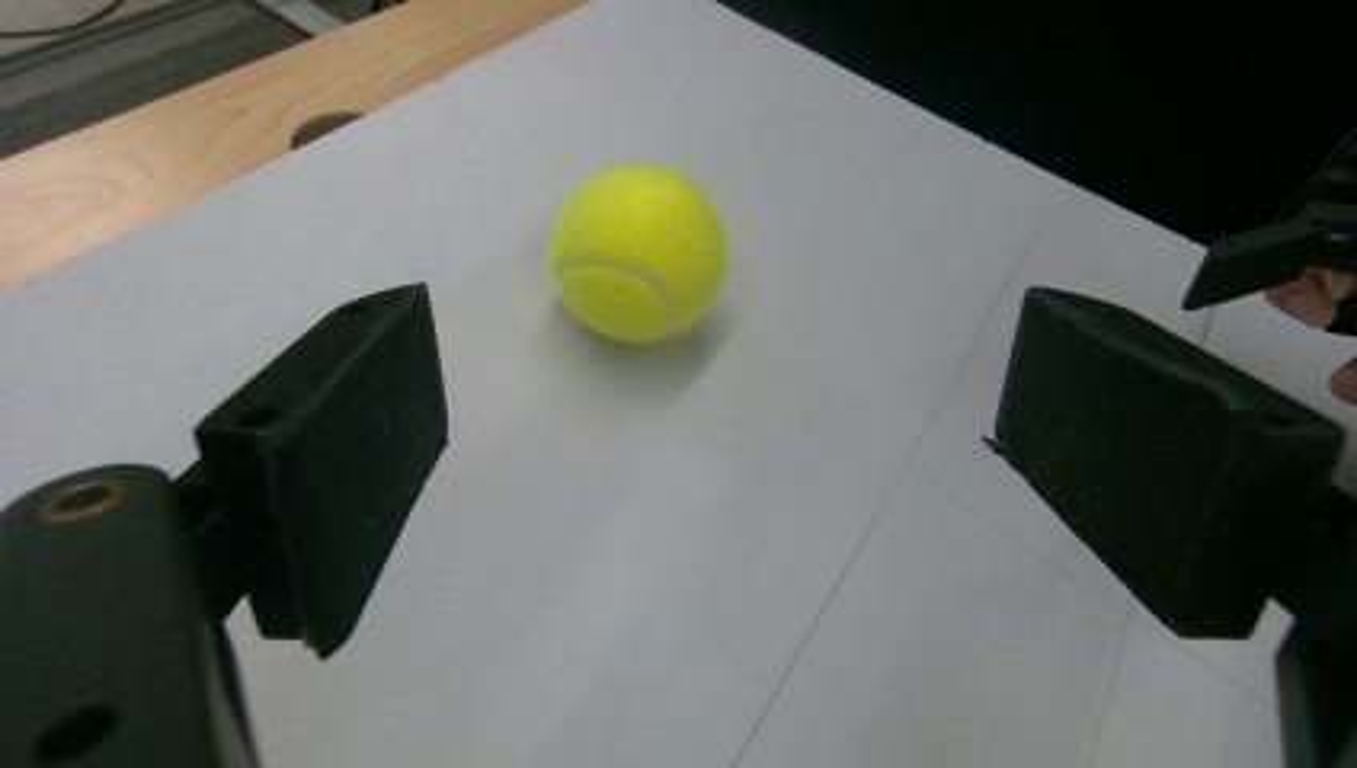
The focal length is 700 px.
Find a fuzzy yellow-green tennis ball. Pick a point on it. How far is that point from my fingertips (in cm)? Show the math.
Where the fingertips would meet: pixel (708, 354), depth ≈ 10.8 cm
Fuzzy yellow-green tennis ball: pixel (638, 235), depth ≈ 23.4 cm
Forward = object depth − fingertip depth = 23.4 − 10.8 = 12.6 cm
Right of the fingertips ≈ -1.8 cm
Down from the fingertips ≈ -4.6 cm
Straight-line distance = √(forward² + right² + down²) = √(12.6² + (-1.8)² + (-4.6)²) = 13.5 cm
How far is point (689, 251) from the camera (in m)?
0.240
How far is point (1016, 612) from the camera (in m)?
0.241
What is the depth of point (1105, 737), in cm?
22.1
